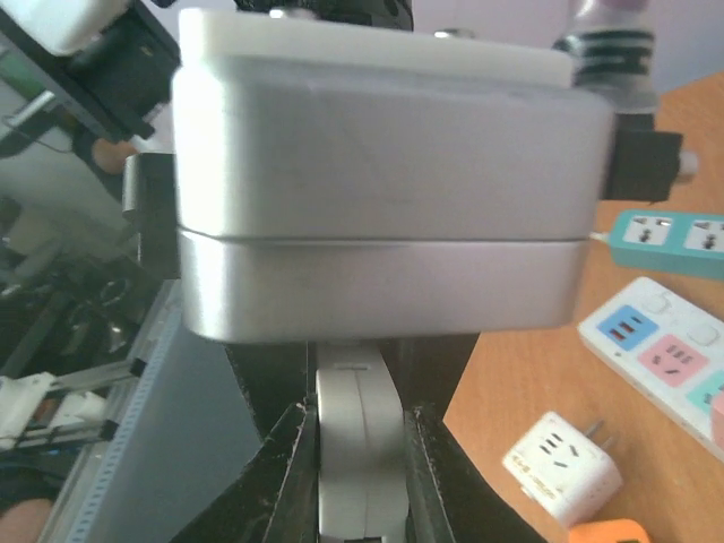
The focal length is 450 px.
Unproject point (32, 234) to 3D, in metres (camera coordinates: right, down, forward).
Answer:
(-1.842, -0.189, 2.481)

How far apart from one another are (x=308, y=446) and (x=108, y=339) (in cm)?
319.9

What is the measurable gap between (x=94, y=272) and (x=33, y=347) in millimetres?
598

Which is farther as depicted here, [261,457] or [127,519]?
[127,519]

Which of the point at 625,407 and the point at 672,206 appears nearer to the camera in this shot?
the point at 625,407

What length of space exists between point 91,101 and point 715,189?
576 millimetres

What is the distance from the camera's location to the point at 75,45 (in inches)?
11.33

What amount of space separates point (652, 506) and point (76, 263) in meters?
3.100

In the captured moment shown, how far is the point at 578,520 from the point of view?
31.2 centimetres

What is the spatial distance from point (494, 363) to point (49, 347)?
3.228 metres

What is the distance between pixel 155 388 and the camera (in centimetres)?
75.1

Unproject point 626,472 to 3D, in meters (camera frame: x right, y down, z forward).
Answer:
(0.204, 0.156, 0.336)

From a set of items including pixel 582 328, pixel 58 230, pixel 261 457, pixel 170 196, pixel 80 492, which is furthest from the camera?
pixel 58 230

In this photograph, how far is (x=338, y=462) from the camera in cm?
8.0

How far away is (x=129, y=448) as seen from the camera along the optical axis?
0.684 metres

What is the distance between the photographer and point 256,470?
63 mm

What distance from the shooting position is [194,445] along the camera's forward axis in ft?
2.018

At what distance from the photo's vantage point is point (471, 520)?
54 millimetres

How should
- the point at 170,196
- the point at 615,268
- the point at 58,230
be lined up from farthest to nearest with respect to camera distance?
the point at 58,230
the point at 615,268
the point at 170,196

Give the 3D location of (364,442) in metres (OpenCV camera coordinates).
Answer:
(0.001, 0.032, 0.082)

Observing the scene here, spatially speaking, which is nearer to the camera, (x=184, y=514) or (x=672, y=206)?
(x=672, y=206)

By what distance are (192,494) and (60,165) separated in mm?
2575

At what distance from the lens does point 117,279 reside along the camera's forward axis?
9.285 ft
